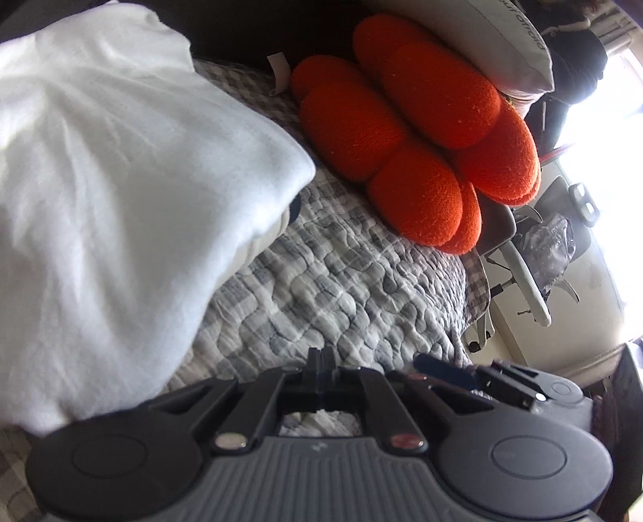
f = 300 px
Work out how far point column 274, row 34 is from point column 442, row 134. (in cm) A rough figure will do. 25 cm
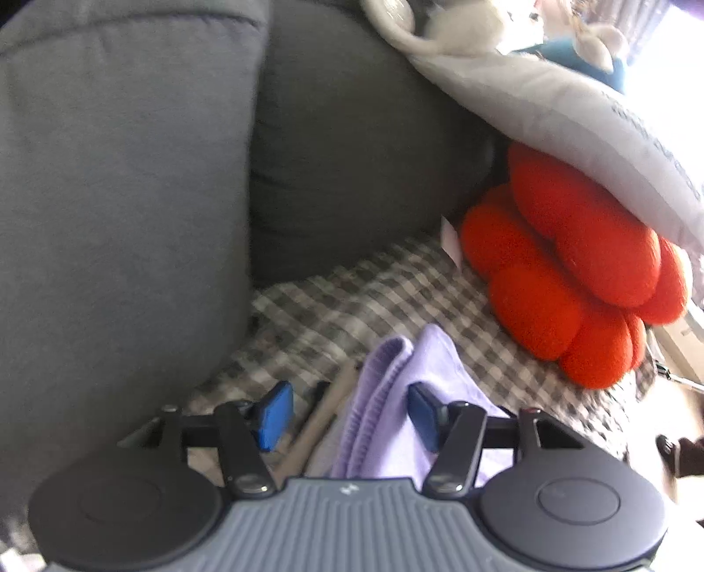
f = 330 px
Work out how far point column 266, row 109 is from point column 84, row 181. (in cm) A rough figure will do. 15 cm
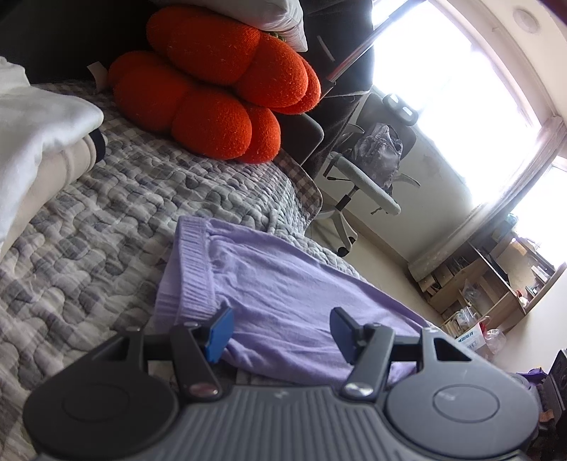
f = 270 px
Work out how far point column 460, row 264 is from point column 419, row 254. (in cm) A rough figure will do. 44 cm
